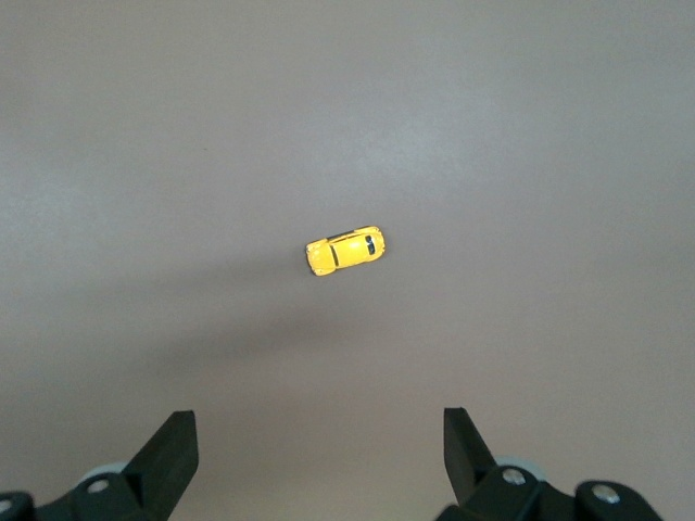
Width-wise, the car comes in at forty-four millimetres.
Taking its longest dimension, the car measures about one hundred ten millimetres.
